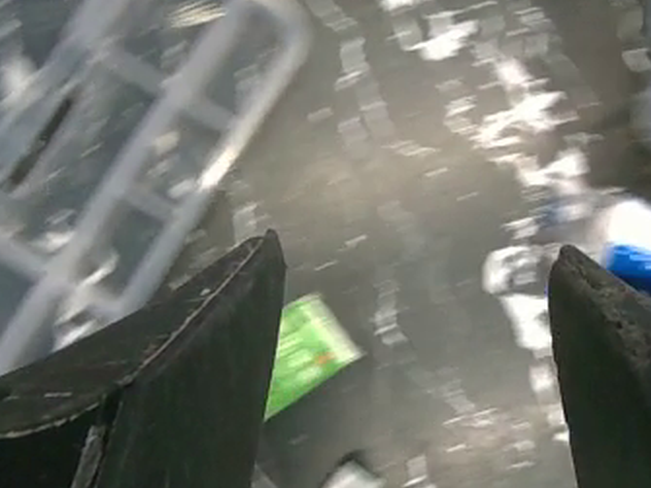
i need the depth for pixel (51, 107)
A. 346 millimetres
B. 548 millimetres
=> A
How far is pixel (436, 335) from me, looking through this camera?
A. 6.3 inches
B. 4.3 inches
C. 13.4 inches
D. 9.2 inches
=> C
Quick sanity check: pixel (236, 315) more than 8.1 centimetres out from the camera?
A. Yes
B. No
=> A
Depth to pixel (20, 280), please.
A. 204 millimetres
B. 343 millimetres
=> B
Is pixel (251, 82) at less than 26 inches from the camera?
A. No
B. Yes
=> B
